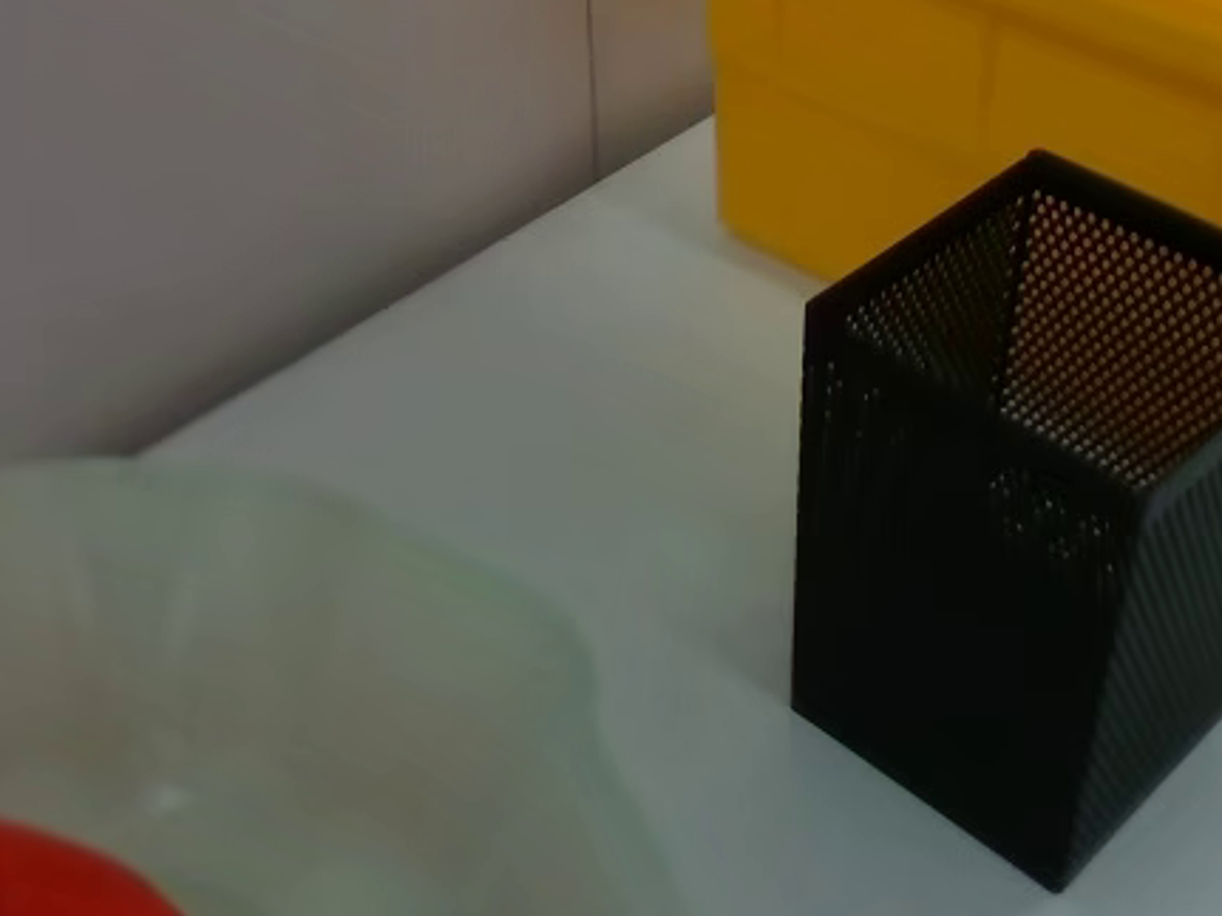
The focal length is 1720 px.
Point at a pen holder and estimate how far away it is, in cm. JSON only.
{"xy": [1064, 579], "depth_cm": 28.9}
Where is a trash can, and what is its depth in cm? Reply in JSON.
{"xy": [1206, 41], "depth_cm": 35.1}
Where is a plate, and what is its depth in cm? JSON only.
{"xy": [443, 750], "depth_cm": 33.3}
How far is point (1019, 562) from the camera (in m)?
0.295
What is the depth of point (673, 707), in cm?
37.5
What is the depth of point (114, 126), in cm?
40.0
